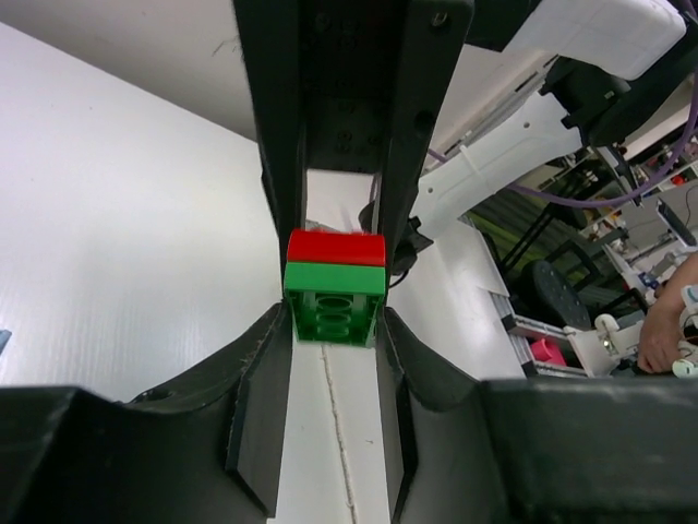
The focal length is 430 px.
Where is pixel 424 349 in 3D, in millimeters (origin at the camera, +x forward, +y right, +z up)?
(101, 17, -21)

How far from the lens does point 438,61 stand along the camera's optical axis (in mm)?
150

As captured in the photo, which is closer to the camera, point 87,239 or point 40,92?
point 87,239

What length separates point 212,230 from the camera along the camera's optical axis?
1.690ft

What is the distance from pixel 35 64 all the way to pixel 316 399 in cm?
49.2

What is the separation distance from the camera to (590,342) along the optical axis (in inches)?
41.12

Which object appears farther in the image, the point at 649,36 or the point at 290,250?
the point at 649,36

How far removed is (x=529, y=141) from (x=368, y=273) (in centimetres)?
38.0

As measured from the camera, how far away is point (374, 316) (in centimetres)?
14.3

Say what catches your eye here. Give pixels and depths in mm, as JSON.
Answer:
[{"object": "green lego", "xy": [333, 307], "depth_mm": 140}]

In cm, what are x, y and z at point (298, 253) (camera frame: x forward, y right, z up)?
(13.4, -1.7, 0.3)

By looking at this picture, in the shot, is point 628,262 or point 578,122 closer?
point 578,122

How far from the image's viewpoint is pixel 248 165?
63.6cm

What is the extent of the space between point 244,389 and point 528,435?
6.3 centimetres

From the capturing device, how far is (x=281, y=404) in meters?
0.124

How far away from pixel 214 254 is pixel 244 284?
0.161ft

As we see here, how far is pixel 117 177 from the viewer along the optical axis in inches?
18.41

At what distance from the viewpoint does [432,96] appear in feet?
0.517
